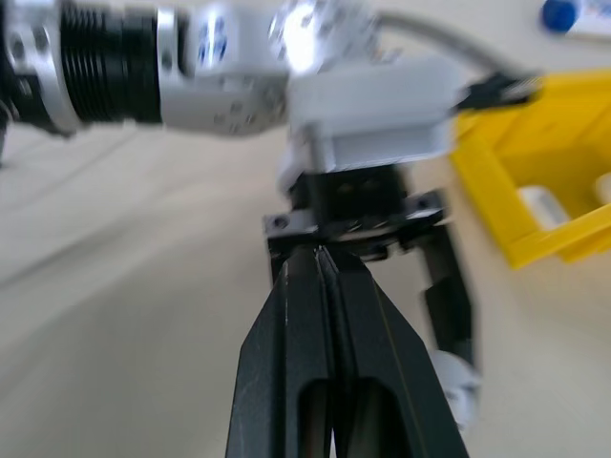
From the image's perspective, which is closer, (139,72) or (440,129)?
(440,129)

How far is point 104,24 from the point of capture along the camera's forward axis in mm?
159

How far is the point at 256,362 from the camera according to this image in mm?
61

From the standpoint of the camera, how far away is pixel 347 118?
115mm

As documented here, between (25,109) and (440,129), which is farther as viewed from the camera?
(25,109)

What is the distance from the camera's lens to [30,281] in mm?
241

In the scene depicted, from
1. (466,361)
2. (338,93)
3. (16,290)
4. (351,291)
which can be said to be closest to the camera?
(351,291)

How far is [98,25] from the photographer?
158mm

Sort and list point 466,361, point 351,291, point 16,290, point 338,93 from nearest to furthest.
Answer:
point 351,291, point 338,93, point 466,361, point 16,290

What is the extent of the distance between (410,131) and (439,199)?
0.054 m

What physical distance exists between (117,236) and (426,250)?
207 mm

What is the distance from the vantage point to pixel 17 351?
22.0 cm

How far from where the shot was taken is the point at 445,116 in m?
0.117

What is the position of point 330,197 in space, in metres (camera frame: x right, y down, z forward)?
(0.013, -0.013, 0.159)

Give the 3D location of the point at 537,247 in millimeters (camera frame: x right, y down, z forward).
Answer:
(156, 12, 245)

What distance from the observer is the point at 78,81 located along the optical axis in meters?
0.160

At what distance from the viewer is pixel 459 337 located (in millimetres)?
155

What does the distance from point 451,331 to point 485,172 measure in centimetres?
15.9

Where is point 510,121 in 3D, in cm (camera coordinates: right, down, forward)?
(16.9, -8.7, 30.2)

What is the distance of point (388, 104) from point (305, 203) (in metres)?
0.069

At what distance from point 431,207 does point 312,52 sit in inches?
3.25

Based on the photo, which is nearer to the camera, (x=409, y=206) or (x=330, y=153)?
(x=330, y=153)

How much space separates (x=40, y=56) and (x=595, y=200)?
1.270 ft
